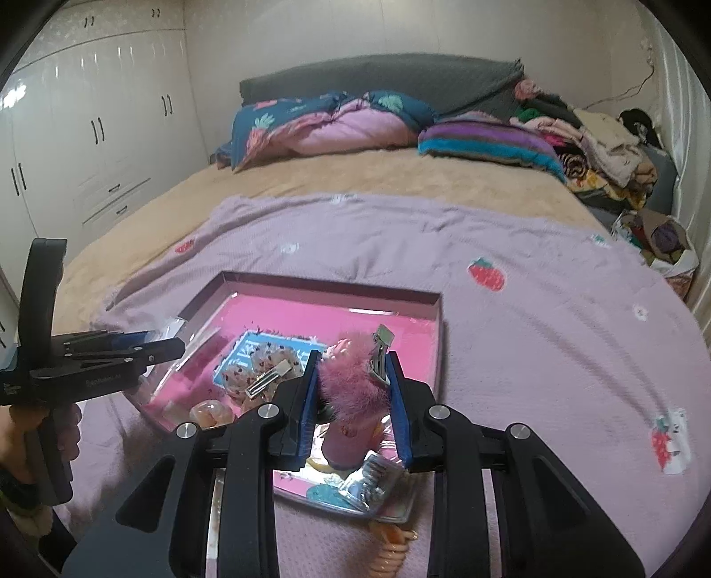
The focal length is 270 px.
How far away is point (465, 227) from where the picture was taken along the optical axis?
18.03 inches

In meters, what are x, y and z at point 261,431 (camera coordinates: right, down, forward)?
(-0.025, 0.038, 0.064)

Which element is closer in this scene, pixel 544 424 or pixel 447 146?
pixel 544 424

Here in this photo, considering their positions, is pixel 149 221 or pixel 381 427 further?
pixel 149 221

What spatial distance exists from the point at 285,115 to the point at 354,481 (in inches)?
52.17

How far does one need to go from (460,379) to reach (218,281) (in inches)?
13.22

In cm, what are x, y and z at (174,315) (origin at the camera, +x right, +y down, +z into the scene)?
(-26.5, 3.4, 34.1)

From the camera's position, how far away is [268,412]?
7.2 centimetres

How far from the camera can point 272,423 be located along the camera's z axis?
0.225 feet

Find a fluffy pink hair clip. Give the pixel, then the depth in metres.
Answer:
[356,387], 0.100 metres

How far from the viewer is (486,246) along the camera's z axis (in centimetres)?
40.4

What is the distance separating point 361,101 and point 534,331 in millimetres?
1270

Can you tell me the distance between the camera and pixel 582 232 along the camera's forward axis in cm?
42.6

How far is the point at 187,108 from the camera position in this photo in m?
1.890

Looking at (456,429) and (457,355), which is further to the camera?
(457,355)

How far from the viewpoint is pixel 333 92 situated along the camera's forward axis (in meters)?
1.126

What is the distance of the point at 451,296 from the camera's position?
1.062 ft

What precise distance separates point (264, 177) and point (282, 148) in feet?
0.943
